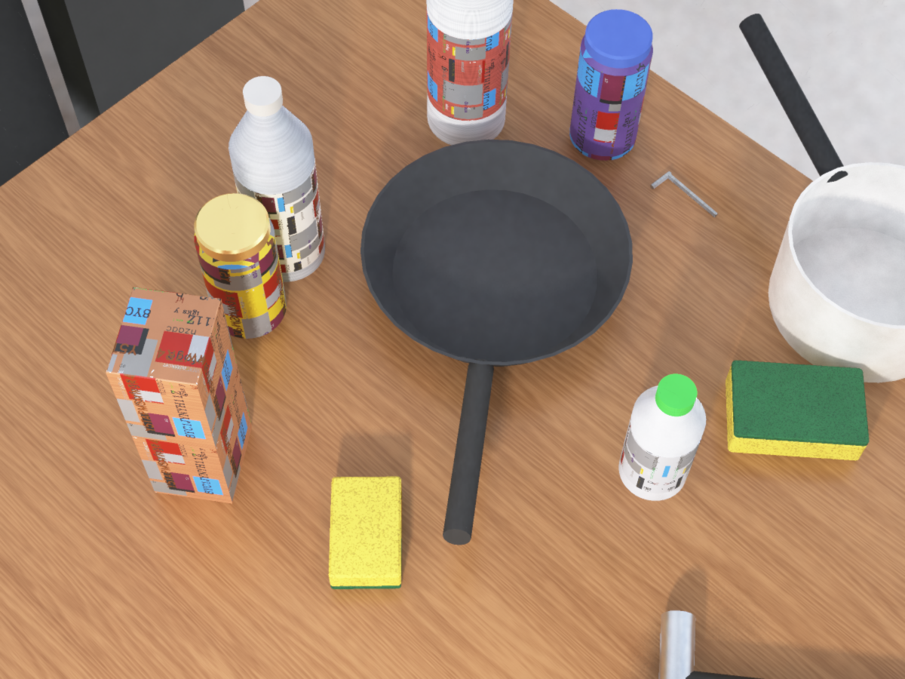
Guess how far the pan near (494,271) is from the lens. In cm, please.
Answer:
127.5 centimeters
Length of the straight line joining the box near (182,393) and the pan near (494,271), in cm?
Answer:
37.3 centimeters
depth from camera for the hex key near (685,190)
In cm, please.
Answer:
132.4 centimeters
Tell me how far it is between the jar near (240,263) and the hex key near (685,190). In cm, please.
Answer:
43.9 centimeters
From where this photo was taken, how far away is pixel (602,274), in cm?
Answer:
126.6 centimeters
